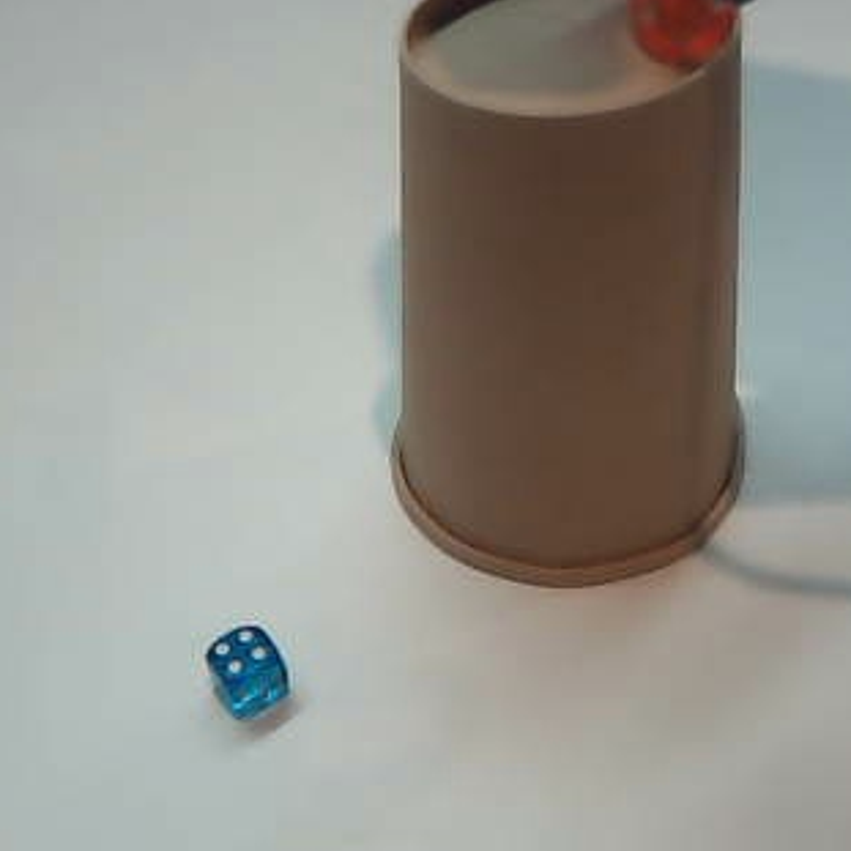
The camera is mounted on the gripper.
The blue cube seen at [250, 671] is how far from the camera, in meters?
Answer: 0.219 meters
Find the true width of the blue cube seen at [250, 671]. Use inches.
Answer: 0.5 inches
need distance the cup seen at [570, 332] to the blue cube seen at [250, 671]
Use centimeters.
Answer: 8.1 centimeters
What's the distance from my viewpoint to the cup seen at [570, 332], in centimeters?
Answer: 20.3 centimeters
